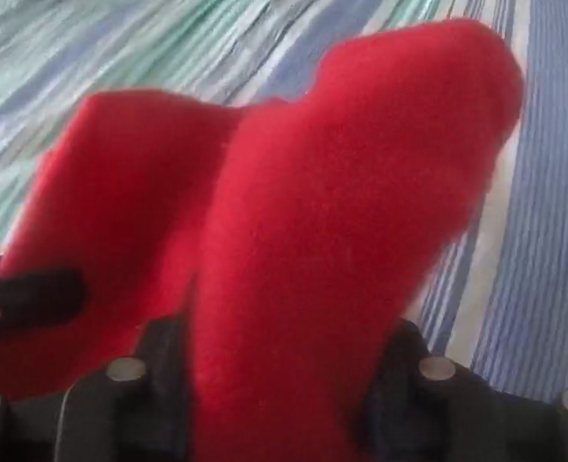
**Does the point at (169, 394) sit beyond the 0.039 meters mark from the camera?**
yes

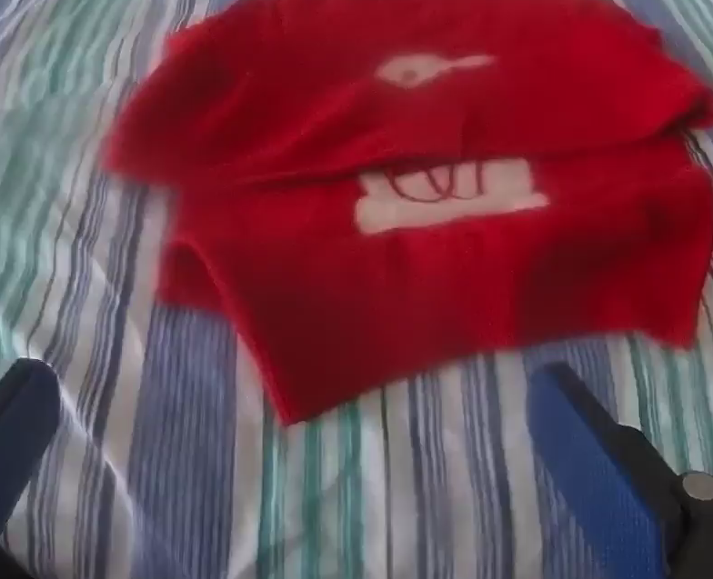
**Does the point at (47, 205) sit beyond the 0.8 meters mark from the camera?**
no

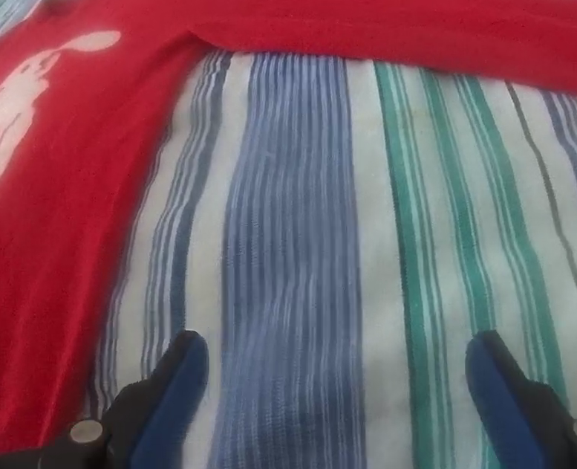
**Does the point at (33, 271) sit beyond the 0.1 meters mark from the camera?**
yes

